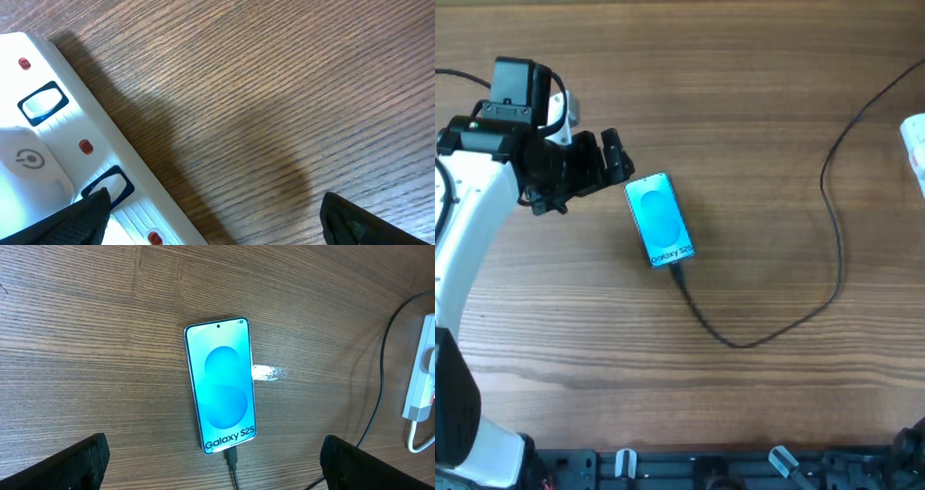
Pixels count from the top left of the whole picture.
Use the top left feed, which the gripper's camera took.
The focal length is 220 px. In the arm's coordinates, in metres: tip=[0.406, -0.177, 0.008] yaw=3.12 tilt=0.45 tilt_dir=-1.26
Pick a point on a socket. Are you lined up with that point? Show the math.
Socket: at (55, 136)
Where the gripper would land: (220, 189)
Error right in the image ≈ -0.081 m
Error up in the image ≈ 0.027 m
Image right, in the arm's axes = (cos(yaw), sin(yaw)) = (cos(3.12), sin(3.12)) = (-1.000, 0.022)
Image up, in the arm's axes = (-sin(yaw), cos(yaw)) = (-0.022, -1.000)
Move = error right × image right + error up × image up = -0.081 × (-1.000, 0.022) + 0.027 × (-0.022, -1.000) = (0.080, -0.029) m
Goal = tip + move = (0.406, -0.177) + (0.080, -0.029) = (0.486, -0.206) m
Length of the move = √(0.080² + (-0.029)²) = 0.085 m
Lined up (within 0.02 m)? 0.085 ≥ 0.02, so no
